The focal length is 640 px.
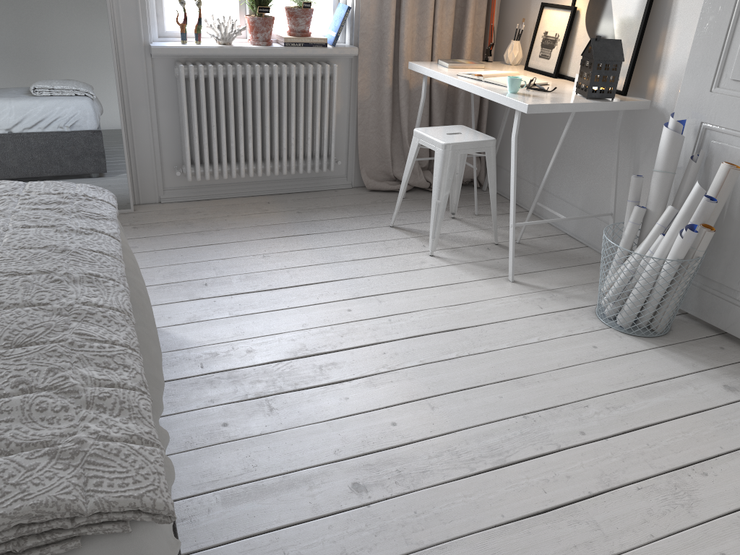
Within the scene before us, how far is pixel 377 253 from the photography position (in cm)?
306

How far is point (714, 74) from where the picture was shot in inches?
93.1

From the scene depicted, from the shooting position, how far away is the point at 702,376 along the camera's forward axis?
227 centimetres

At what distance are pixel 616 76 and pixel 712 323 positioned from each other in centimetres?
108

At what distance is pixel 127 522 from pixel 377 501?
888mm

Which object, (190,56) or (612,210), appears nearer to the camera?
(612,210)

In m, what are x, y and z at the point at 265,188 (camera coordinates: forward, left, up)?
(3.71, 0.60, 0.50)

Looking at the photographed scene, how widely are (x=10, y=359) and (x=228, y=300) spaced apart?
4.78ft

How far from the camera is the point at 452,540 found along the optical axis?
156cm

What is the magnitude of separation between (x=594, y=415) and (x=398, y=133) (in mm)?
2235

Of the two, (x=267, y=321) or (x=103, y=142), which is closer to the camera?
(x=267, y=321)

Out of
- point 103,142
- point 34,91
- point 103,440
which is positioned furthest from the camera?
point 103,142

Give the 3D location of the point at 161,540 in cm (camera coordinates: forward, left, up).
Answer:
(93, 30, -38)

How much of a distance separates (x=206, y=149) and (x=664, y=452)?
8.41 feet

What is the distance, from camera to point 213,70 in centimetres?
325

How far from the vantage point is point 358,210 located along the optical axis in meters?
3.57

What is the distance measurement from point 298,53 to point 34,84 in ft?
4.20

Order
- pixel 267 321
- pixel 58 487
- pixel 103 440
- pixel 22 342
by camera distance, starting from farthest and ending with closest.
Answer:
pixel 267 321
pixel 22 342
pixel 103 440
pixel 58 487

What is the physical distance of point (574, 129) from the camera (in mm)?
3291

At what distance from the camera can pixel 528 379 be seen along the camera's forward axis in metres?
2.19

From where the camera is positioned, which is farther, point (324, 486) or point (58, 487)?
point (324, 486)

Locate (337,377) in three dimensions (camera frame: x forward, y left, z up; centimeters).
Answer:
(214, 11, -34)

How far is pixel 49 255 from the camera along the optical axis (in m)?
1.47
